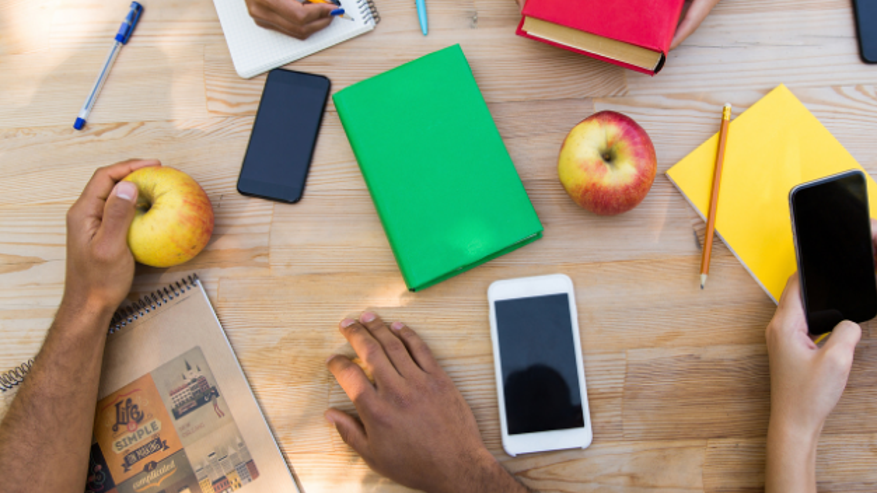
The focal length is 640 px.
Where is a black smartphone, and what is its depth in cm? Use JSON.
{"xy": [835, 250], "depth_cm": 51.2}
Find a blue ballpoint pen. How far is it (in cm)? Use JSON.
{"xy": [109, 62], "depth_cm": 60.7}
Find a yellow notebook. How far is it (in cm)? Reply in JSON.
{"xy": [768, 184], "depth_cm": 56.7}
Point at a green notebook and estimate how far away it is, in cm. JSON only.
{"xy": [437, 168], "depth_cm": 56.3}
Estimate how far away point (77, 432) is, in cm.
53.0
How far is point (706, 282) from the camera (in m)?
0.563
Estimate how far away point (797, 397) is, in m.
0.515
